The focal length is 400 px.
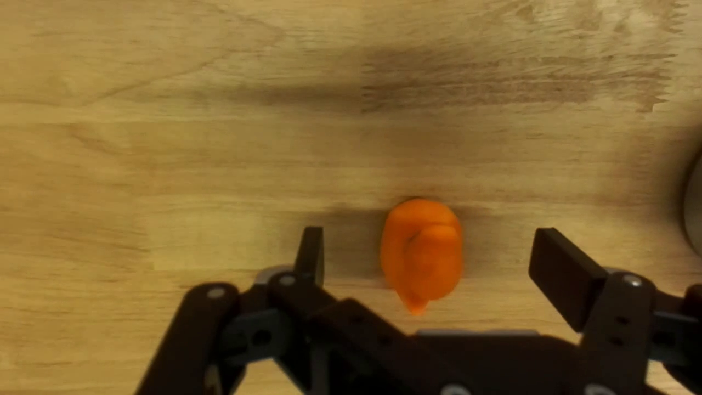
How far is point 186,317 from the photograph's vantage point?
0.098 meters

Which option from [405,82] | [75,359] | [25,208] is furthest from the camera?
[75,359]

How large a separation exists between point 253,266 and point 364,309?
132 millimetres

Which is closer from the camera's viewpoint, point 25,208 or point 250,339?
point 250,339

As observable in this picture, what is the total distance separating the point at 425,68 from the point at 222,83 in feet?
0.308

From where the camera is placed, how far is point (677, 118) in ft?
0.611

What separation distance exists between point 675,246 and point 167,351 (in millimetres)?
235

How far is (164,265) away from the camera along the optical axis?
216mm

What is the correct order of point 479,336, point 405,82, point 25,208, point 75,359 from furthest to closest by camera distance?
point 75,359
point 25,208
point 405,82
point 479,336

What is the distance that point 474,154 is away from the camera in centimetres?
19.4

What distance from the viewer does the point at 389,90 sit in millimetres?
186

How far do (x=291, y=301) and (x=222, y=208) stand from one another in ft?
0.374

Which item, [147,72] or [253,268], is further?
[253,268]

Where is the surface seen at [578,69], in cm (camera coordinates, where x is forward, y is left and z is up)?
(18.1, -10.2, 5.8)

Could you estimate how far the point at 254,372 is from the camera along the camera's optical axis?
0.764ft

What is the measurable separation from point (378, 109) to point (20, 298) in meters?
0.223

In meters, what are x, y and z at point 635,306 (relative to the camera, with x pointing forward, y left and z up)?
(0.098, -0.069, -0.026)

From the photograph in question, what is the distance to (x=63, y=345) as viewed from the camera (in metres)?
0.232

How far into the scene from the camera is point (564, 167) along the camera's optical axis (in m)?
0.194

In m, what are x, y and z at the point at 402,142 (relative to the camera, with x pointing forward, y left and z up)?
(0.193, -0.024, 0.027)

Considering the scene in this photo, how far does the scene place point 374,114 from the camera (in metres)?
0.190

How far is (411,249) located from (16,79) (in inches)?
7.91

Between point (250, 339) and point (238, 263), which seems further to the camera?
point (238, 263)
